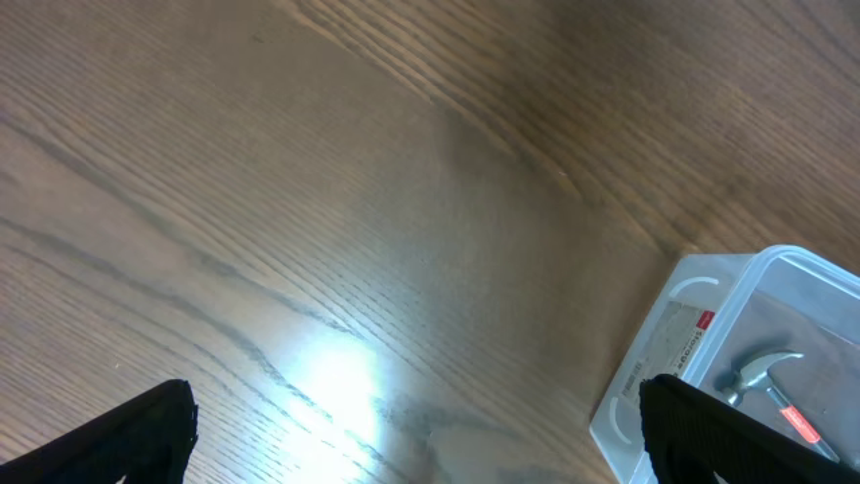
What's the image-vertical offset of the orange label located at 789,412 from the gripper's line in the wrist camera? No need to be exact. Down: 0.19 meters.
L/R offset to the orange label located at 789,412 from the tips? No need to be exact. Right: 0.28 meters.
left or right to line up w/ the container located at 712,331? Right.
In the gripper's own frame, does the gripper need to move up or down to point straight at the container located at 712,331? Down.
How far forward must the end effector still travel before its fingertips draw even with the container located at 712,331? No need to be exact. Approximately 0.13 meters.
